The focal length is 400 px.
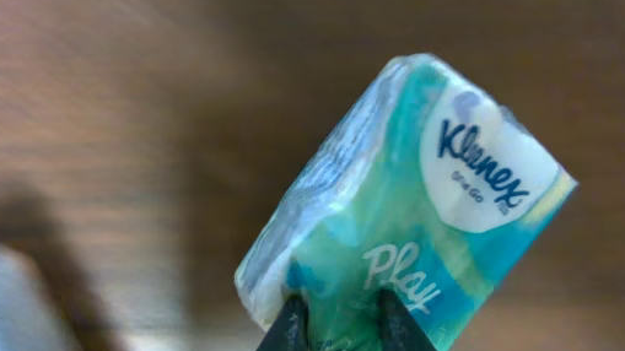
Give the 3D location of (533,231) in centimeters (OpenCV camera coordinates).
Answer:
(4.9, 1.2, 8.6)

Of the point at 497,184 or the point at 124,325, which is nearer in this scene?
the point at 497,184

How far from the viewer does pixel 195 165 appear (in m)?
0.110

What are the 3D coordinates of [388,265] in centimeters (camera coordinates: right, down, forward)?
(1.7, 2.0, 8.6)

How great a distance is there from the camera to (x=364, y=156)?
83 millimetres

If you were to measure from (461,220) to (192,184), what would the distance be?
0.070m

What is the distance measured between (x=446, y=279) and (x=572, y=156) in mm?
70

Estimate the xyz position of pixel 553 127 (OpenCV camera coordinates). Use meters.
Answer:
(0.076, -0.015, 0.121)

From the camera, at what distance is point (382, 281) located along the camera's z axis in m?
0.086

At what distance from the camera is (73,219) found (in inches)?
4.20

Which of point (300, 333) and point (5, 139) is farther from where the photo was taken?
point (5, 139)

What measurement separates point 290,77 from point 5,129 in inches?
2.92

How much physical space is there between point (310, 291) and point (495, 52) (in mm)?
91

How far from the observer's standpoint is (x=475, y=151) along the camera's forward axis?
0.082 m

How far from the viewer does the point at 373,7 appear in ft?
0.380

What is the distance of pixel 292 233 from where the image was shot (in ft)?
0.287

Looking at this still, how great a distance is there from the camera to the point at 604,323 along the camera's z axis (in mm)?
123

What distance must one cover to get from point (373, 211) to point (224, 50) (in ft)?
0.204

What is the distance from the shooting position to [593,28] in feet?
0.405

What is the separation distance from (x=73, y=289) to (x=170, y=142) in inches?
1.80
